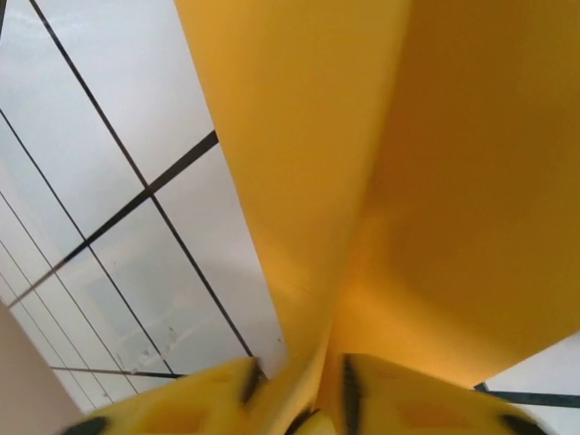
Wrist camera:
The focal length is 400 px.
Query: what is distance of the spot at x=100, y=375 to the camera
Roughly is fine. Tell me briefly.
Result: Estimated at 376 millimeters.
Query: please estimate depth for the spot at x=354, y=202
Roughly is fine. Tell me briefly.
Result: The spot at x=354, y=202 sits about 99 millimeters away.
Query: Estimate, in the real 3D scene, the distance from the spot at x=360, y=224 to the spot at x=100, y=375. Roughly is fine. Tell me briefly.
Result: It's about 374 millimeters.
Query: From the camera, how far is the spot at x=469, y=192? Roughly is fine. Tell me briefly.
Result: Somewhere near 81 millimeters.
